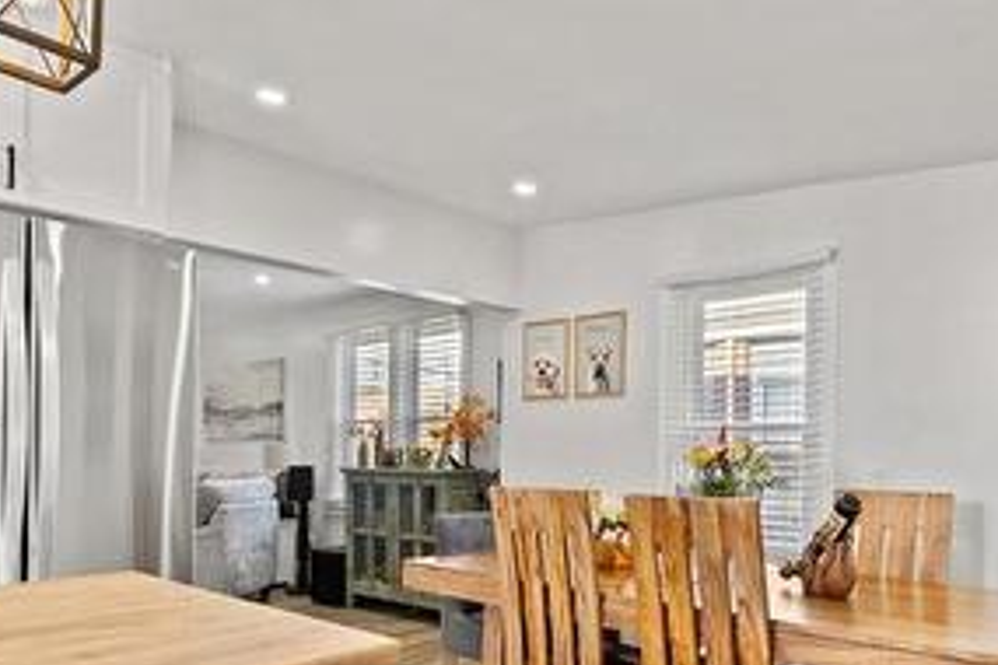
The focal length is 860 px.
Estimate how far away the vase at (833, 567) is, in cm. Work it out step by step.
Opposite edges: (839, 540), (839, 602)
Real span: about 17.8 cm
Span in the image = 602 - 540 = 62 px
Distance from the camera = focal length * real span / span in the image = 860 * 17.8 / 62 = 246.9 cm
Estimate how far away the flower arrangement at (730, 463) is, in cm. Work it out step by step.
Opposite edges: (684, 463), (772, 463)
Real span: about 32.7 cm
Span in the image = 772 - 684 = 88 px
Distance from the camera = focal length * real span / span in the image = 860 * 32.7 / 88 = 319.6 cm
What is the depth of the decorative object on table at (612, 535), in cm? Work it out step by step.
Opposite edges: (610, 499), (614, 572)
Real span: about 27.0 cm
Span in the image = sqrt((614 - 610)^2 + (572 - 499)^2) = 73 px
Distance from the camera = focal length * real span / span in the image = 860 * 27.0 / 73 = 318.1 cm
